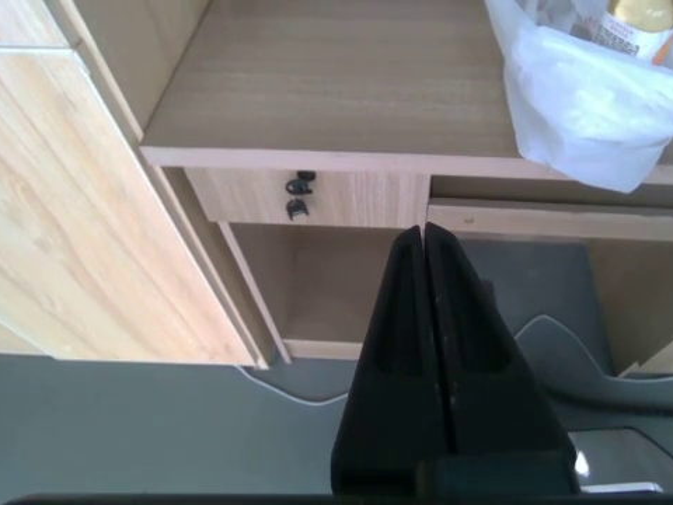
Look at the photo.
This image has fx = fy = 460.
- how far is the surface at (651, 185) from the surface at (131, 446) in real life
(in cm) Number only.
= 113.3
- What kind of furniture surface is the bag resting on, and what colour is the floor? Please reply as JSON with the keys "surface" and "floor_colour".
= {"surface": "light wood desktop", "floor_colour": "grey"}
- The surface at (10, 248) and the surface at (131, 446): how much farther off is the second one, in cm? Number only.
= 33.4
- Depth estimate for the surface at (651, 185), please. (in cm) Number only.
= 55.7
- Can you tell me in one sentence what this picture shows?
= A black two-fingered gripper points toward a light wood desk with a small drawer, an open compartment below it and a white plastic bag on top, next to a pale wooden panel and above a grey floor.
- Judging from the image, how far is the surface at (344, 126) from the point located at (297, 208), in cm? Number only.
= 11.5
